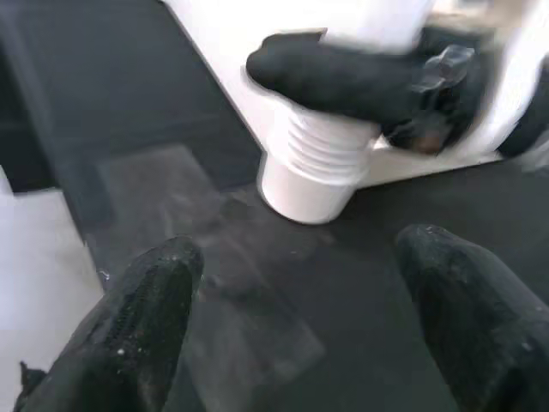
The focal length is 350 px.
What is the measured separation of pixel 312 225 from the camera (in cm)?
25.1

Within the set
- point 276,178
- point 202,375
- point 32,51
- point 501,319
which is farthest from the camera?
point 32,51

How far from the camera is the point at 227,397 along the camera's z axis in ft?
0.539

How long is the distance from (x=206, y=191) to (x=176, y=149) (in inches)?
1.96

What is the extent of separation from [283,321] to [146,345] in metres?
0.144

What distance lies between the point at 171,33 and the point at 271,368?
358mm

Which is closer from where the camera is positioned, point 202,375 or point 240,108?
point 202,375

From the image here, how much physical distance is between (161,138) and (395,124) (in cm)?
19.1

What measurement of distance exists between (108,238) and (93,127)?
0.356 ft

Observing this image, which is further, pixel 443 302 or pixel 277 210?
pixel 277 210

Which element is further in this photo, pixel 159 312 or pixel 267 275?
pixel 267 275

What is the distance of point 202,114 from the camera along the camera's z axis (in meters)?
0.306

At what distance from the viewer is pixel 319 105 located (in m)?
0.158

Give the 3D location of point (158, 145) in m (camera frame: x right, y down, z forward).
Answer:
(-0.093, -0.048, 0.273)

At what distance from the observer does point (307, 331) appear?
19.5cm

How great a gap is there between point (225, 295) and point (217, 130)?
15.1cm

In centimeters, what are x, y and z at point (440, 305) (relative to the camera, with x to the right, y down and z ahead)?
(3.6, 2.1, 7.6)

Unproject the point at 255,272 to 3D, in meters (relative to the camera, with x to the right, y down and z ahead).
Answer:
(-0.013, 0.041, 0.217)

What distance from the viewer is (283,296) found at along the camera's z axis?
0.687ft

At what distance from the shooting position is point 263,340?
188 mm

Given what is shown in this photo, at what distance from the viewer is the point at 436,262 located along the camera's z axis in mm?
79

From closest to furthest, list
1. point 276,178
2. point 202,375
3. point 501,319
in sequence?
point 501,319 → point 202,375 → point 276,178

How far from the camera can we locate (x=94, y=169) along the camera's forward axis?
24.5cm
